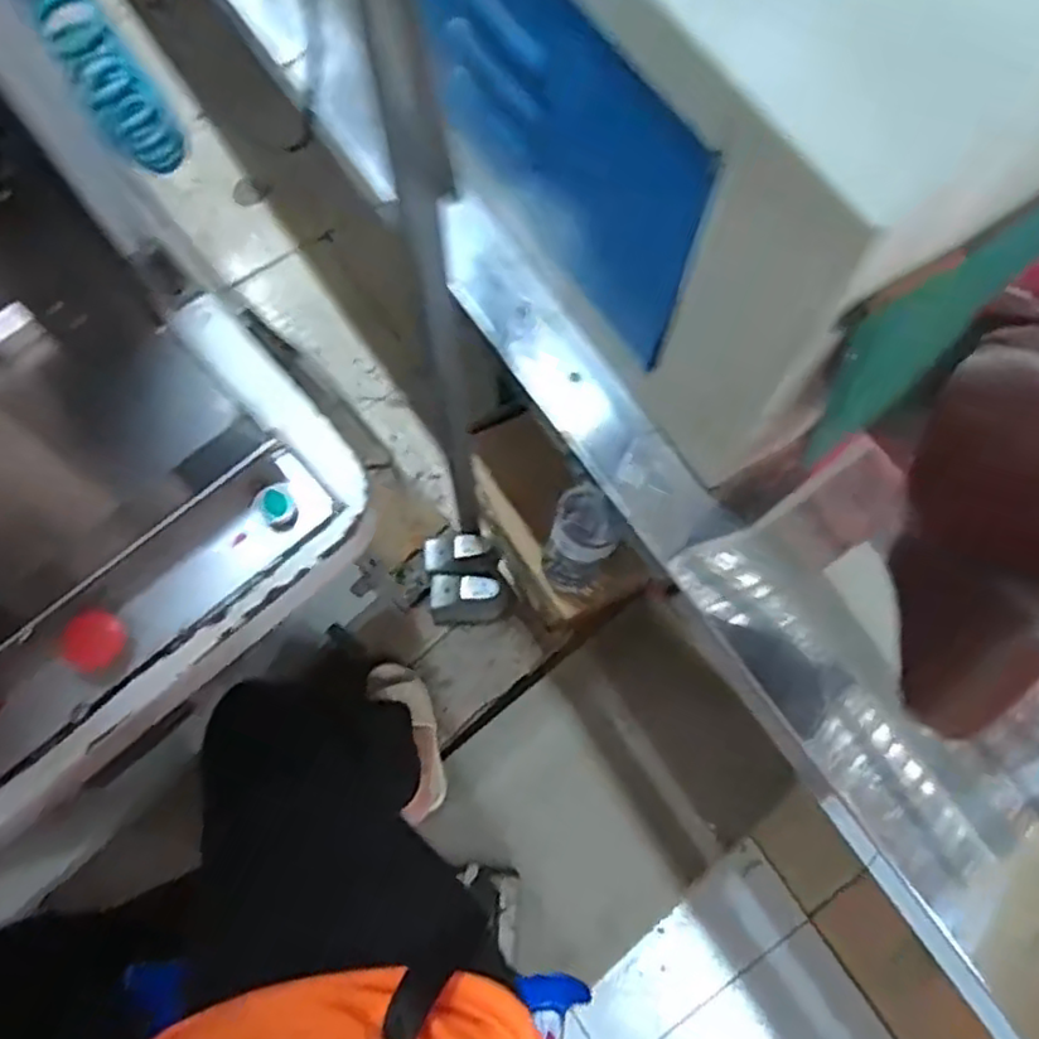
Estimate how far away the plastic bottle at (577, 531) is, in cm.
105.9
